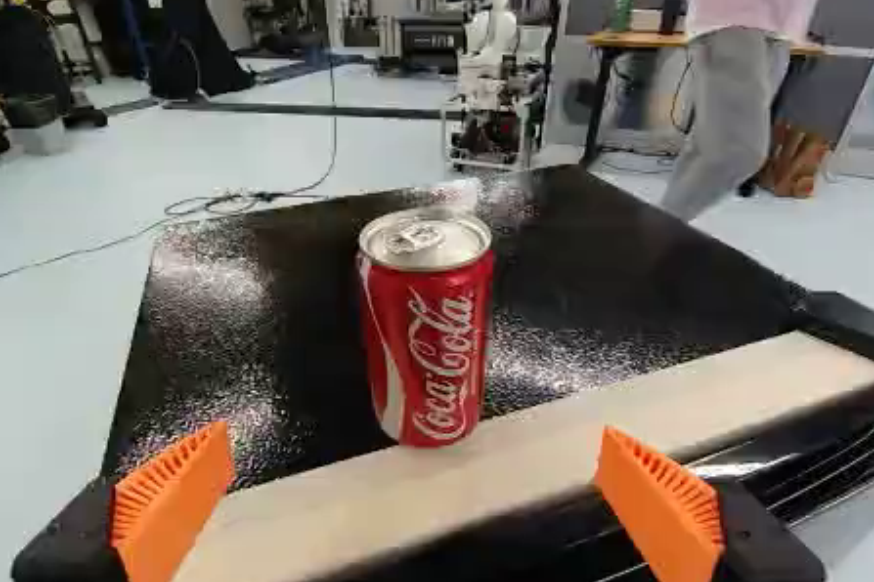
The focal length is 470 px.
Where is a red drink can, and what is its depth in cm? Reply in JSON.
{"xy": [427, 258], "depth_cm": 18.1}
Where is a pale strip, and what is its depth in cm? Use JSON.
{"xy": [284, 536], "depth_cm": 20.2}
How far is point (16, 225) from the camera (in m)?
2.367
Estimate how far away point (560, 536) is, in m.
0.205
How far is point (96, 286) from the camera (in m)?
1.876
